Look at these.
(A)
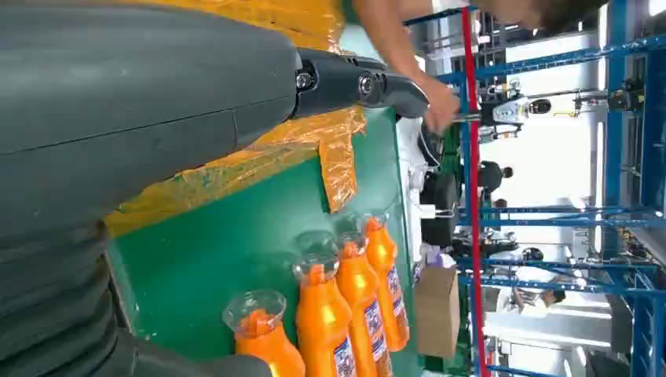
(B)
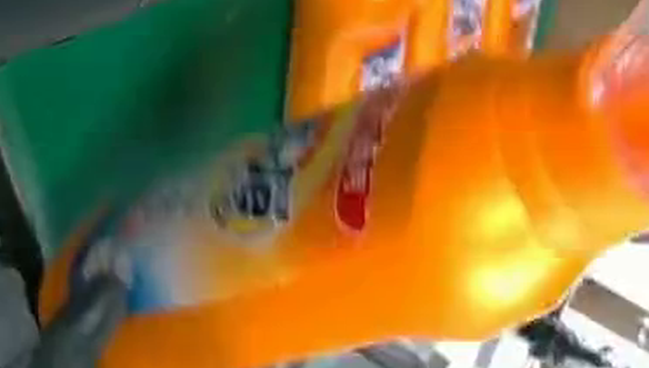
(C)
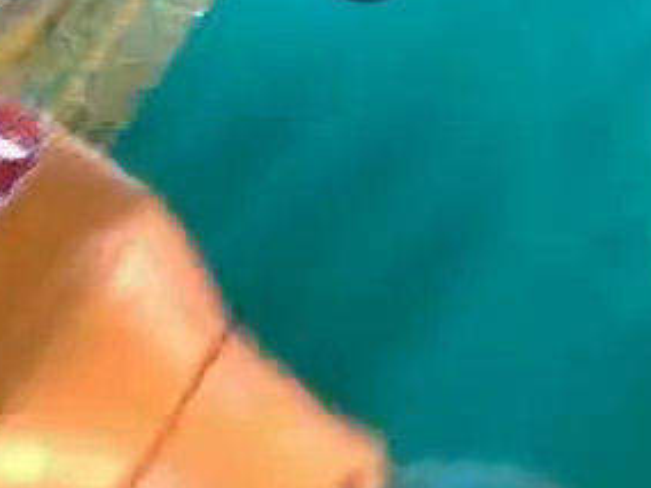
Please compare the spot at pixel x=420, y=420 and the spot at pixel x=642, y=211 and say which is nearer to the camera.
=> spot at pixel x=420, y=420
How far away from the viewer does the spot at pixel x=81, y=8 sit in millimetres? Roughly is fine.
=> 227
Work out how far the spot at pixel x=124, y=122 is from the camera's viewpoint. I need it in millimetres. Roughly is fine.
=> 213
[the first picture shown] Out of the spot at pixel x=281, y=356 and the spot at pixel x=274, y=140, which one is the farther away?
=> spot at pixel x=274, y=140
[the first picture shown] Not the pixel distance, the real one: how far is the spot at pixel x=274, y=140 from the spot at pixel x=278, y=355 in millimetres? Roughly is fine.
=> 254
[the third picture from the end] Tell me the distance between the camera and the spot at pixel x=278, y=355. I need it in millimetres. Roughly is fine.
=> 340
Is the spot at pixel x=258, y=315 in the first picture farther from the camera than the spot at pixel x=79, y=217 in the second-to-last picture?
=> no
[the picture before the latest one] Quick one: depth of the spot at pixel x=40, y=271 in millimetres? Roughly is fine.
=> 396
